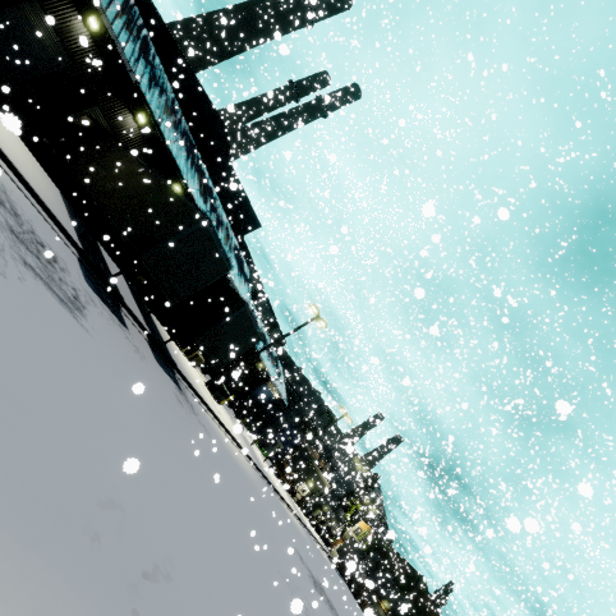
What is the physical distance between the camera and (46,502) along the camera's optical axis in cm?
486

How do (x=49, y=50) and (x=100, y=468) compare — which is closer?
(x=100, y=468)

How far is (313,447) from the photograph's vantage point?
206 ft

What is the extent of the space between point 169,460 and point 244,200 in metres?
26.8

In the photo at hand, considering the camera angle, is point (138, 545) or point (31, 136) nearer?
point (138, 545)

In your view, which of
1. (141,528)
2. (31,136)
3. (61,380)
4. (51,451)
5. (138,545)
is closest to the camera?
(51,451)

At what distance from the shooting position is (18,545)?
407 cm

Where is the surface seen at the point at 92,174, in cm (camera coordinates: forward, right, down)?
(1956, -965, -599)

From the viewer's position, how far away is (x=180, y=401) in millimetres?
17723

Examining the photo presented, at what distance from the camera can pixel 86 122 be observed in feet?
37.8

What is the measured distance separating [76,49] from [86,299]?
18206 mm

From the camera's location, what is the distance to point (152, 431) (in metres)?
10.9

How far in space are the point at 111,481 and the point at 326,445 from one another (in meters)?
61.1

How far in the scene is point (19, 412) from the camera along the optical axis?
5547 millimetres

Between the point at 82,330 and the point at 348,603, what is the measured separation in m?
41.6

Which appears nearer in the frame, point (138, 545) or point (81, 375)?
point (138, 545)

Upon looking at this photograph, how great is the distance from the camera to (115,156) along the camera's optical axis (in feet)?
67.0

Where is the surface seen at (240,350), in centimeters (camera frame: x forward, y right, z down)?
(2052, -326, 216)

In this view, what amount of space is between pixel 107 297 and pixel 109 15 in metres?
12.4

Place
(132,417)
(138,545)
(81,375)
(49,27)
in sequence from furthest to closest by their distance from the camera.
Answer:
(49,27) → (132,417) → (81,375) → (138,545)

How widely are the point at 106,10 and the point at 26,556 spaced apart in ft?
71.3

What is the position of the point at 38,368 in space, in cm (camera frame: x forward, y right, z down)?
(686, -425, 98)

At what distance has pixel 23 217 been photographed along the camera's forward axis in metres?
11.7
